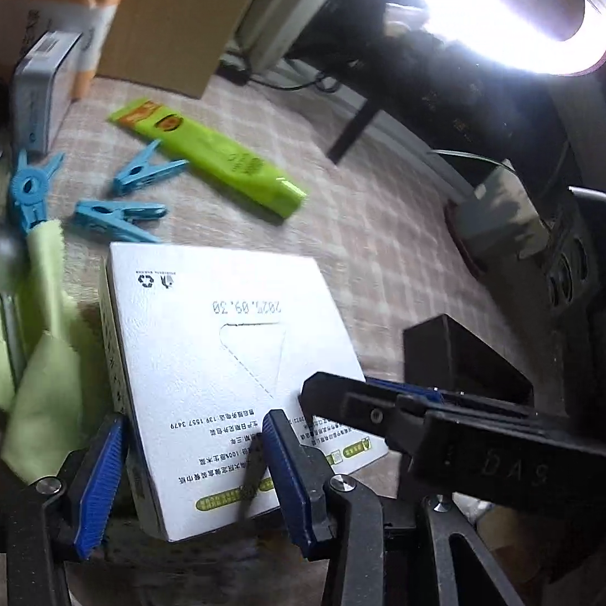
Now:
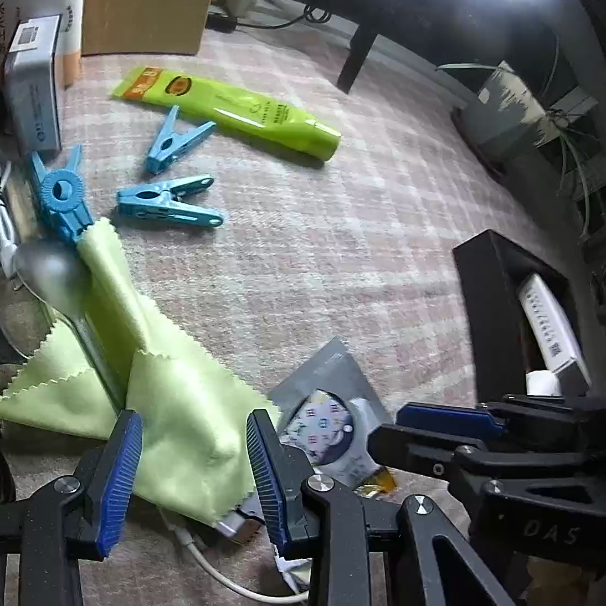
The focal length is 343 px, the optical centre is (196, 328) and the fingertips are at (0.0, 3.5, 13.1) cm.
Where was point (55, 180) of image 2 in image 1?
[27, 175]
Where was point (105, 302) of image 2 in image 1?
[33, 290]
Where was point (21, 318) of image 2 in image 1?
out of view
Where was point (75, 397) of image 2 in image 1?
out of view
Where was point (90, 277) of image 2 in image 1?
[29, 266]
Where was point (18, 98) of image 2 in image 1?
[20, 99]
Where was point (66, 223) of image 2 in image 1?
[24, 215]
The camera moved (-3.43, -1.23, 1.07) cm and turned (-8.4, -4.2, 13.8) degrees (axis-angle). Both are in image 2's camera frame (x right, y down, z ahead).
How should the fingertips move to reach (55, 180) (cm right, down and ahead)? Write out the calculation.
Same point in image 1: (27, 175)
Lens distortion: too large to triangulate
Estimated depth ≈ 14.3 cm
Right of the camera ≈ -6.7 cm
Down from the camera ≈ -7.1 cm
From the fingertips = (right, down, depth) − fingertips = (-6.7, -7.1, 14.3) − (0.0, 3.5, 13.1) = (-6.7, -10.6, 1.2) cm
Between the fingers? no
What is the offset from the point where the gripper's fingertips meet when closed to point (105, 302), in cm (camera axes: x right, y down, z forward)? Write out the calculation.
Same point in image 1: (33, 290)
Lens distortion: too large to triangulate
Estimated depth ≈ 14.3 cm
Right of the camera = (x − centre x) × depth ÷ focal length = (105 − 196) × 14.3 ÷ 343 = -3.8 cm
Down from the camera = (y − centre y) × depth ÷ focal length = (302 − 328) × 14.3 ÷ 343 = -1.1 cm
From the fingertips = (right, down, depth) − fingertips = (-3.8, -1.1, 14.3) − (0.0, 3.5, 13.1) = (-3.8, -4.6, 1.2) cm
Between the fingers? no
